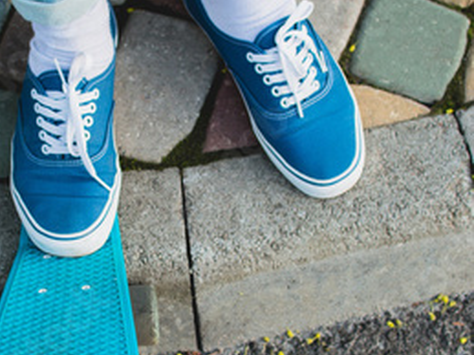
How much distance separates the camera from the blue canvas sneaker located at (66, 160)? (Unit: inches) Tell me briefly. Its depth is about 44.6in.
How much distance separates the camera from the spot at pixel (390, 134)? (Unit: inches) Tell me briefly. Approximately 46.9in.
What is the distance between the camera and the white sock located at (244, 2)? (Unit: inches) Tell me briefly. 43.9in or so.
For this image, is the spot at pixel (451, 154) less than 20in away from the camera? nope
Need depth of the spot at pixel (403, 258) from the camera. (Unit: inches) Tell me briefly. Its depth is about 46.5in.
